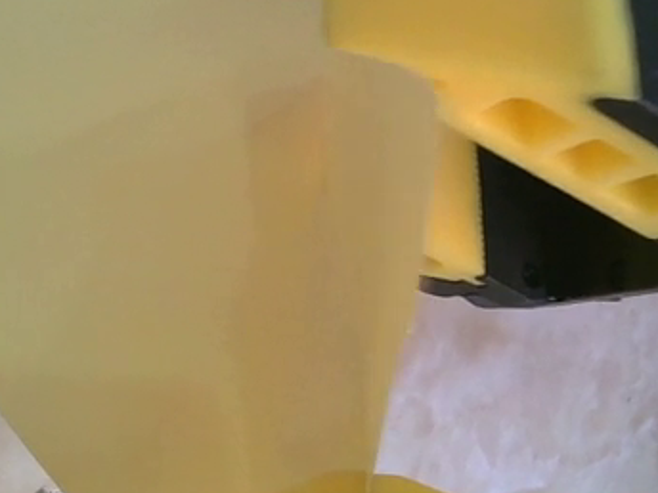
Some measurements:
How far away does the spot at (641, 385) sit from the point where this was shot? Report lengths in cm. Answer: about 35.4 cm
Tell me how far into the scene the spot at (511, 463) sits, measured from the camera. Report lengths in cm. Answer: about 28.5 cm
Range to the spot at (620, 310)? Report lengths in cm. Answer: about 34.1 cm
